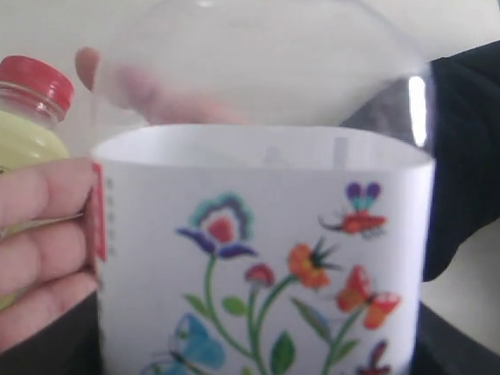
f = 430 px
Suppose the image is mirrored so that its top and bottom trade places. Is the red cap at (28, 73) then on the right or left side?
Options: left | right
left

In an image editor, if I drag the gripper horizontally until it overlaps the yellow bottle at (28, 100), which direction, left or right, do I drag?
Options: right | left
left

